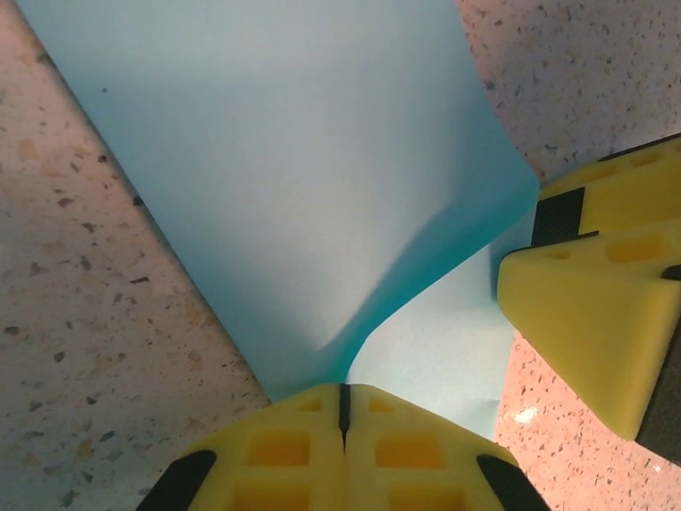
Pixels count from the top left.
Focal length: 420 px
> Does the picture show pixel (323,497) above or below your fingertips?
below
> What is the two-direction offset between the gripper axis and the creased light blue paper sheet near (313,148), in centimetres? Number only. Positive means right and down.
(-0.8, -5.1)
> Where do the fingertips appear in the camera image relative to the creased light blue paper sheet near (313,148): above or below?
below
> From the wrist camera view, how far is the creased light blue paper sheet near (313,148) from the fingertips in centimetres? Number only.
5.9
